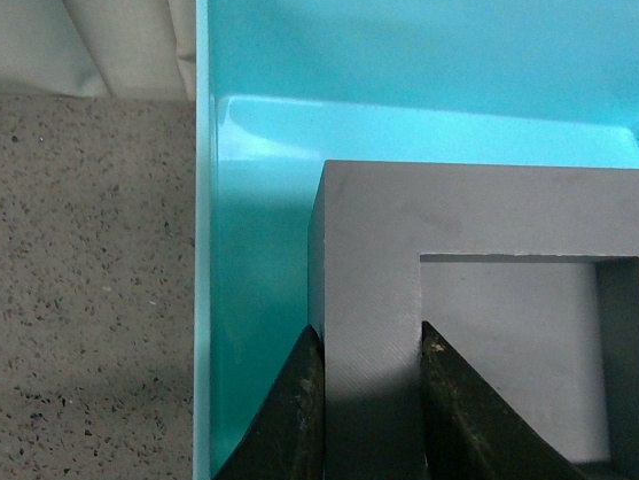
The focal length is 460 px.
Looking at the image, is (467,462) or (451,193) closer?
(467,462)

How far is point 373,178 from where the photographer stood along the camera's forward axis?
0.098 metres

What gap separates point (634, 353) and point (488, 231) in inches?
1.66

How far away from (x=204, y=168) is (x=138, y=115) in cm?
14.6

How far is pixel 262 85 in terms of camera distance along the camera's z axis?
0.258 metres

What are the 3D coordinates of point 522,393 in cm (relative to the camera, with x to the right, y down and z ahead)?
(4.5, 3.4, 9.9)

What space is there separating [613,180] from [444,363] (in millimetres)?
57

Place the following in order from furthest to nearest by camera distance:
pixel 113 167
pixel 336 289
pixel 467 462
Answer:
pixel 113 167
pixel 336 289
pixel 467 462

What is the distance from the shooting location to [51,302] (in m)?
0.204

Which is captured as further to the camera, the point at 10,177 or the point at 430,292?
the point at 10,177

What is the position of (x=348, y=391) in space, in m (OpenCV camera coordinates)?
(0.005, 0.029, 0.086)

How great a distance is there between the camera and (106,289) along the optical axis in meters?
0.212

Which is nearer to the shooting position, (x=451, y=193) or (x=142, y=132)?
(x=451, y=193)

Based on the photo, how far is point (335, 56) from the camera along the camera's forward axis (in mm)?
243

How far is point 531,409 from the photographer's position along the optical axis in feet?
0.325

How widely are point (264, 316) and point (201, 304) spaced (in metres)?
0.105

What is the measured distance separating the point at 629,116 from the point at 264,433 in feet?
1.178

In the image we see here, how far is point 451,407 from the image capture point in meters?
0.075

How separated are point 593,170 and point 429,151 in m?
0.188

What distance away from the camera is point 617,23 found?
24.1 centimetres

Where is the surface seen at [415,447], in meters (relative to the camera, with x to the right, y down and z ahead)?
(0.018, 0.039, 0.085)

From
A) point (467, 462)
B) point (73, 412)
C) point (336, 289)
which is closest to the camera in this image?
point (467, 462)

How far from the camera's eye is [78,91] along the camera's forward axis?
0.800 feet
